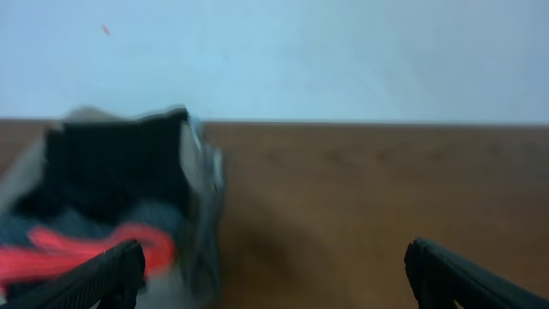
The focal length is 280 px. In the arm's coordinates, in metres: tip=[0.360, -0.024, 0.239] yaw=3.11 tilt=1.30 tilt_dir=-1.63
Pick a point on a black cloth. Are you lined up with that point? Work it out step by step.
Black cloth: at (113, 166)
Where the gripper would land if lowered vertically: below the image
Offset right in the image ~ -0.178 m
Offset up in the image ~ 0.182 m
Image right, in the arm's axes = (cos(yaw), sin(yaw)) = (cos(3.11), sin(3.11)) = (-1.000, 0.032)
Image up, in the arm's axes = (-sin(yaw), cos(yaw)) = (-0.032, -1.000)
Move = offset right * image right + offset up * image up = -0.178 * (-1.000, 0.032) + 0.182 * (-0.032, -1.000) = (0.172, -0.188) m
Goal = tip + move = (0.360, -0.024) + (0.172, -0.188) = (0.532, -0.212) m
Length of the move = sqrt(0.172**2 + (-0.188)**2) = 0.255 m
Lined up (within 0.02 m)? 0.255 >= 0.02, so no
